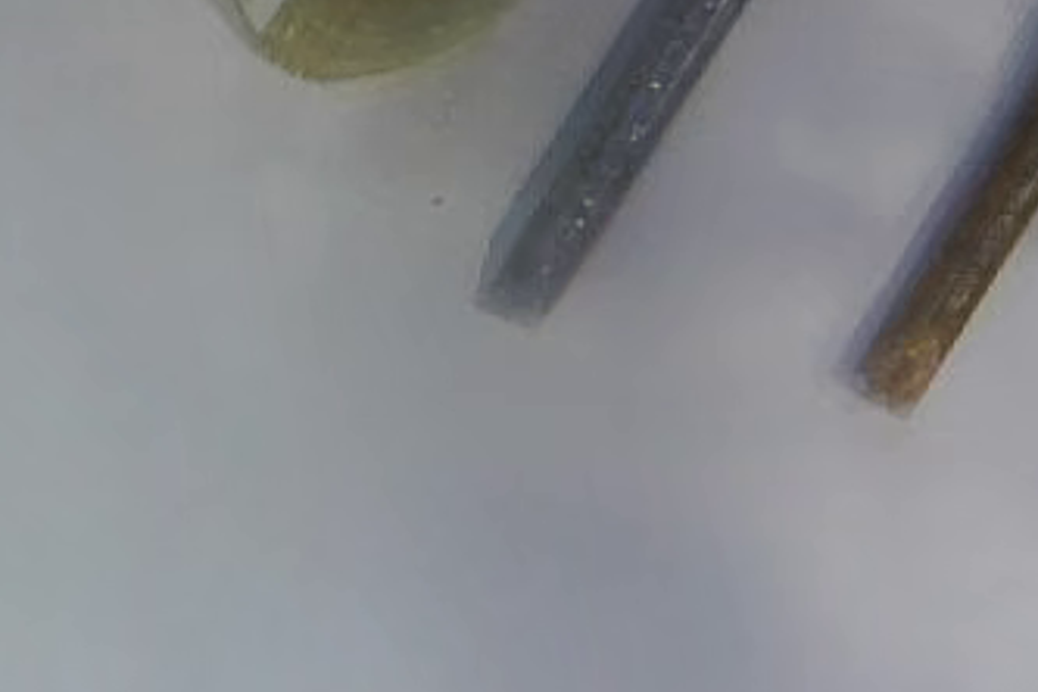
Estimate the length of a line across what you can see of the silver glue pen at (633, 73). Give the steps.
Real span ≈ 1.9 cm
Endpoints: (605, 56), (681, 104)
Span in pixels = √((681 - 605)² + (104 - 56)²) = 90 px
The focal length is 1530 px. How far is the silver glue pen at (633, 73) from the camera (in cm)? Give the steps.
Distance = focal length · real span / span in pixels = 1530 · 1.9 / 90 = 32.3 cm
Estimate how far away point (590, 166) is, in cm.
31.7
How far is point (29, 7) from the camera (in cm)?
29.5
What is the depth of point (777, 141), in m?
0.333
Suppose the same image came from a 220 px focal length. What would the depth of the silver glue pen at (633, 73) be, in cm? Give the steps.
Distance = focal length · real span / span in pixels = 220 · 1.9 / 90 = 4.6 cm
